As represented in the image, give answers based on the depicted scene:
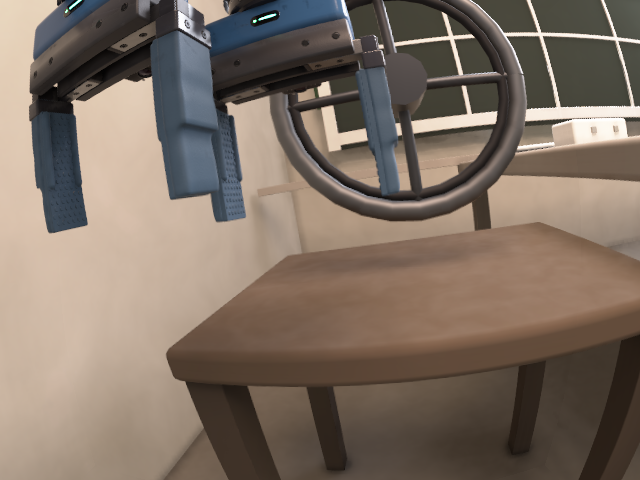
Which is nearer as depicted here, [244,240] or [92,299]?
[92,299]

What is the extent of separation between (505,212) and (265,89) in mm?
2304

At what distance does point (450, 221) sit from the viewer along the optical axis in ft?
7.157

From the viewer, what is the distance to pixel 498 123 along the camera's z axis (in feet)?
1.265

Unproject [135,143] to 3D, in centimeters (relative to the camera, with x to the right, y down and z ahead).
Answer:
(-56.8, -29.7, 88.7)

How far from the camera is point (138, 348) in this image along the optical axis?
80.2cm

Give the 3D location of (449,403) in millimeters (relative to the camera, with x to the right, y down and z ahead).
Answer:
(420, 530, 933)

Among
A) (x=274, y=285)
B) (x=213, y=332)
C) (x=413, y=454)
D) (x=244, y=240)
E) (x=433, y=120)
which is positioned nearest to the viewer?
(x=213, y=332)

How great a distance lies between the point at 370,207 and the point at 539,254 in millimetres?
249

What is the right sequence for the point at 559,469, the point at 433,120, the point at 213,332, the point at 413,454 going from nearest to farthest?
the point at 213,332, the point at 559,469, the point at 413,454, the point at 433,120

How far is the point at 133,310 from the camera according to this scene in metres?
0.813

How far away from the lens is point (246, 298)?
0.450 metres

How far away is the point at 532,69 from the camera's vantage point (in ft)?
5.625

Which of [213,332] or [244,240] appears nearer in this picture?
[213,332]

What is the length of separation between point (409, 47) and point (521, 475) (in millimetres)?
2259

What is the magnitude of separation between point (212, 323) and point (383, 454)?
71.4 cm

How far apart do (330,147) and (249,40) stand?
6.535 feet

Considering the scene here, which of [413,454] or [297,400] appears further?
[297,400]

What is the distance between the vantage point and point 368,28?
74.89 inches

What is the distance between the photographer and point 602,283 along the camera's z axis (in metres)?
0.252

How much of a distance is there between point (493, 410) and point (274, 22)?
1091 mm

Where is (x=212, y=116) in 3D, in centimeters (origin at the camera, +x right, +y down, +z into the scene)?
(-5.0, -5.7, 14.2)

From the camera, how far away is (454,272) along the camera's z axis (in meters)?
0.400
